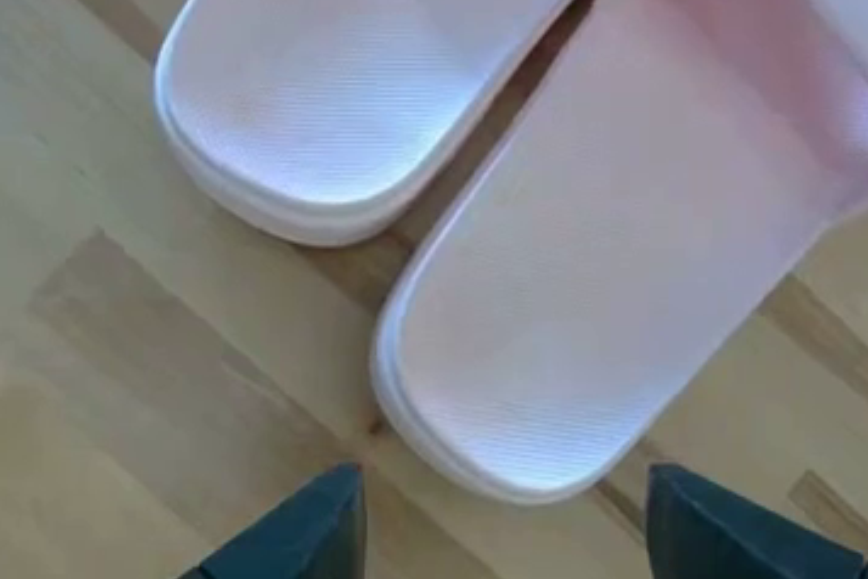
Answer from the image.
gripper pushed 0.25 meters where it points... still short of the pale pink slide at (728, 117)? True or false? False
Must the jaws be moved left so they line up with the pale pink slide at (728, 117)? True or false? False
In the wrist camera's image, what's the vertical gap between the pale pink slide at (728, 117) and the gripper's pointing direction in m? up by 0.043
